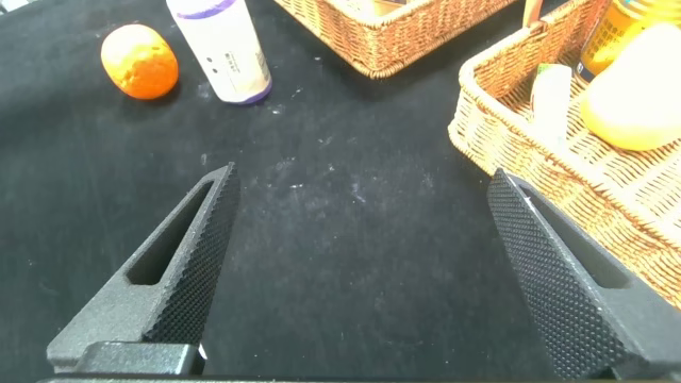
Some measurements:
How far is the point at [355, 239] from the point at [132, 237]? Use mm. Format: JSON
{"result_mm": 203}

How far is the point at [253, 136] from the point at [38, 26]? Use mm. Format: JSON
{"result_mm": 488}

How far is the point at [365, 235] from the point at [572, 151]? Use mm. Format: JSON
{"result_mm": 189}

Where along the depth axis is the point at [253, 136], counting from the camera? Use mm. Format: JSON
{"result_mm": 354}

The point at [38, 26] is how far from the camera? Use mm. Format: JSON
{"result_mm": 550}

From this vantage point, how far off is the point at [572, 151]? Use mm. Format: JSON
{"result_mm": 289}

